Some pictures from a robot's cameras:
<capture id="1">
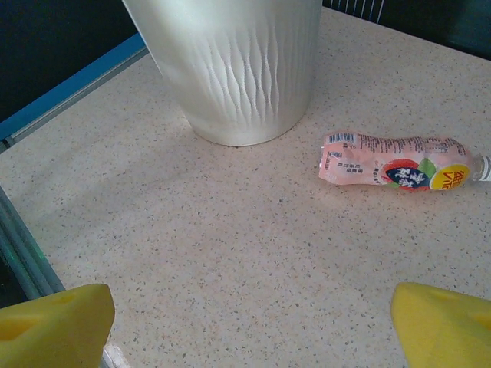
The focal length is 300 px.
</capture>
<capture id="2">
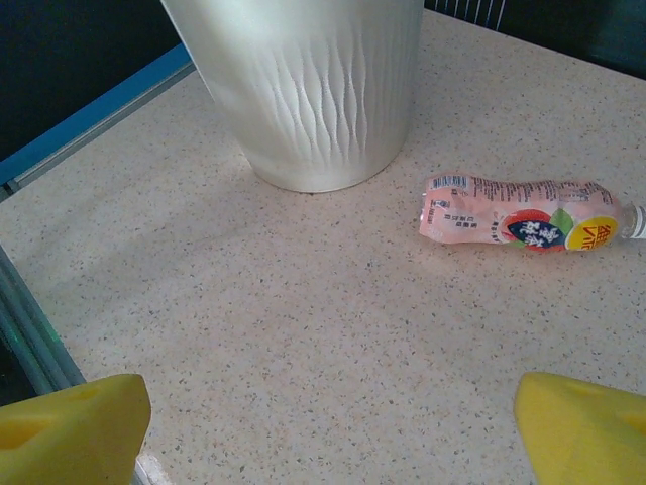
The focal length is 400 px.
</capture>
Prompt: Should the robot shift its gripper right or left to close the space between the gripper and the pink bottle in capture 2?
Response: right

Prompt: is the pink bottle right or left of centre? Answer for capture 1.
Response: right

